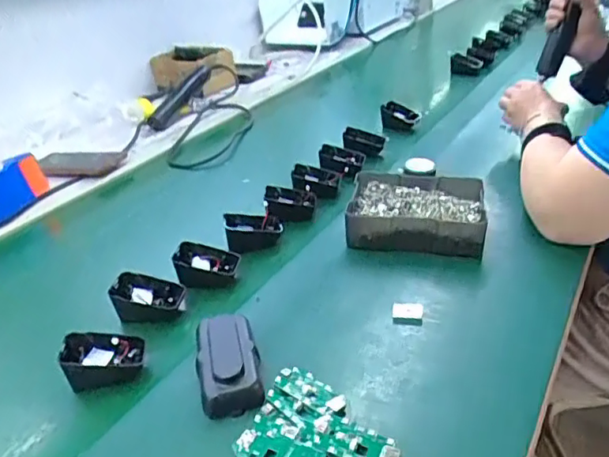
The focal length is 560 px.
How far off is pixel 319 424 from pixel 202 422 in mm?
91

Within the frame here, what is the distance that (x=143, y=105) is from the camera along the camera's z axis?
112.4cm

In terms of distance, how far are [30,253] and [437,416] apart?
2.141 feet

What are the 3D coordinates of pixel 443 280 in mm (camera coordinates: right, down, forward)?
(153, 57, 606)

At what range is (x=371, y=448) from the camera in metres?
0.41

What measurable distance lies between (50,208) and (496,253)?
66.2cm

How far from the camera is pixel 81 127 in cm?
114.4

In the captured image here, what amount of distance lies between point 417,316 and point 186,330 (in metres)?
0.23

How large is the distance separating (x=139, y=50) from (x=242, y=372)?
1030mm

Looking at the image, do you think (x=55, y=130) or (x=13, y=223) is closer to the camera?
(x=13, y=223)

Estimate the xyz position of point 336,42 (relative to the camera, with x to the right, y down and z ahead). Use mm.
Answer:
(101, -574, 1724)

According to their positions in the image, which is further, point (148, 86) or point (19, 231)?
point (148, 86)

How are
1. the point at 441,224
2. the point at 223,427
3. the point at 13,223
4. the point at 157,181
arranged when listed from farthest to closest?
the point at 157,181
the point at 13,223
the point at 441,224
the point at 223,427

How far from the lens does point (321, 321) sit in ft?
1.82

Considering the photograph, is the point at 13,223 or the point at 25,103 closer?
the point at 13,223

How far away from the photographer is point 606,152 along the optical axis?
0.58 meters

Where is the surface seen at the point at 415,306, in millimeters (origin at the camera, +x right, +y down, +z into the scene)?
(111, 78, 552)

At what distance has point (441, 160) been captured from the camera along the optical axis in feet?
3.26

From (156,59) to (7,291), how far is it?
72.1 cm

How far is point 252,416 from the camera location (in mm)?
448

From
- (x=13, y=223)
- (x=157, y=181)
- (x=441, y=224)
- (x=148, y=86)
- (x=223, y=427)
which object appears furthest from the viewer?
(x=148, y=86)

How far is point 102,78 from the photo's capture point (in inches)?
46.44

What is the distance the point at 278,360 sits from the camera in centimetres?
49.3
